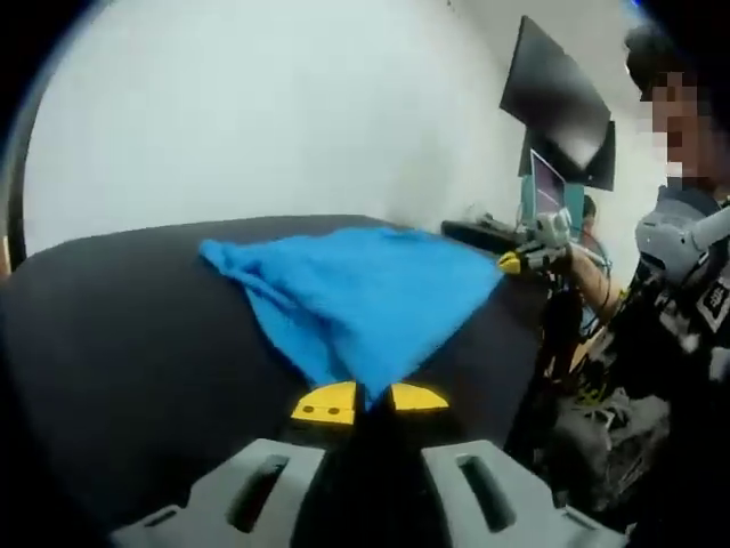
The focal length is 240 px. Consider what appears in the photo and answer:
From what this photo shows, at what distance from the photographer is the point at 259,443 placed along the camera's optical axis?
0.054 metres

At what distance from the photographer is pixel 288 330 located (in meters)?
0.166

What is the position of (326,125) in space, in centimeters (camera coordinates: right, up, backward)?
(-14.0, 48.4, -66.8)

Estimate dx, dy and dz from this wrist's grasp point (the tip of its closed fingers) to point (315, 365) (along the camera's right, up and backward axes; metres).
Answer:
(-0.031, -0.006, -0.014)

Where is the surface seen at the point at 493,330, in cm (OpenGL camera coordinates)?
(12.6, -5.7, -21.8)

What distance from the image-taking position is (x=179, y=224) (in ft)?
1.524

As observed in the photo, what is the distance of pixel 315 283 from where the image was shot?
0.733ft

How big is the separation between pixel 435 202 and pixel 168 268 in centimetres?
130.3

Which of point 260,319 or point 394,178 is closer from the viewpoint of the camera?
point 260,319

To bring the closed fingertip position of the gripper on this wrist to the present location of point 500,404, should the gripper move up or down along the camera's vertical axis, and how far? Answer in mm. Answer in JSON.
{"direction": "down", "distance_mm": 36}

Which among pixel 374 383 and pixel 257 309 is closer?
pixel 374 383

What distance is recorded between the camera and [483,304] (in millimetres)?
276

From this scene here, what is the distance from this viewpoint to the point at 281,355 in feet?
0.472

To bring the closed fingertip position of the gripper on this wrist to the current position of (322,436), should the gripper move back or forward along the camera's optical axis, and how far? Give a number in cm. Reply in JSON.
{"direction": "back", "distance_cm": 5.9}

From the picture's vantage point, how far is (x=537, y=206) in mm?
567

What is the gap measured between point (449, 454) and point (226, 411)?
10.5cm

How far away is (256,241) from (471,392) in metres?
0.388

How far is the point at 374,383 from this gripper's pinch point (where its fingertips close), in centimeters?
1.1

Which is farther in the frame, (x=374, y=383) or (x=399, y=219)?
(x=399, y=219)

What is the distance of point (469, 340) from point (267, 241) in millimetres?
354

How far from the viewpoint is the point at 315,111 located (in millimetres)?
619

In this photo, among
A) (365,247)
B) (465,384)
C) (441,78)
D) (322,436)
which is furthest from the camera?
(441,78)

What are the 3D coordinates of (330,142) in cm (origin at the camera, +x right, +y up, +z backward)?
(-13.1, 43.7, -70.7)

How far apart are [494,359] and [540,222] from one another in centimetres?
38.4

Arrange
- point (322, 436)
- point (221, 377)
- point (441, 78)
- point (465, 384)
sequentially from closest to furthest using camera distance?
point (322, 436), point (221, 377), point (465, 384), point (441, 78)

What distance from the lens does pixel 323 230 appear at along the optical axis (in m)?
0.543

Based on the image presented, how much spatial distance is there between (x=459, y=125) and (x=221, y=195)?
1325 mm
